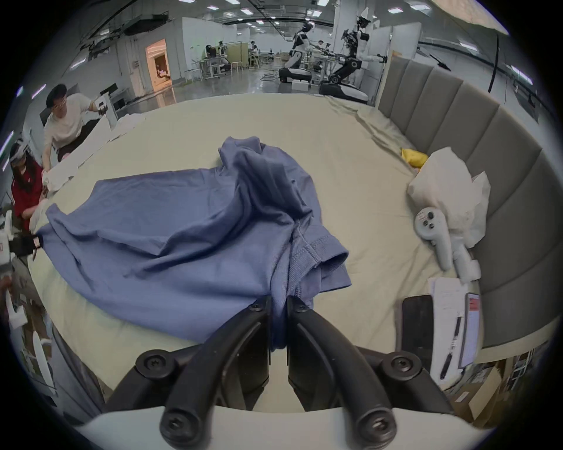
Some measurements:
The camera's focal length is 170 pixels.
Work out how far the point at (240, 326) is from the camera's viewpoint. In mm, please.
70 mm
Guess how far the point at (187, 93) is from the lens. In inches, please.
105.4 in
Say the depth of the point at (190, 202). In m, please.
0.256 m
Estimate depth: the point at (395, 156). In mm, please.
391 mm
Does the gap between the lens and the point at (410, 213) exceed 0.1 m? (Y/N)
Y
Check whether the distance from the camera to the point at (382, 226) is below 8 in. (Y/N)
N
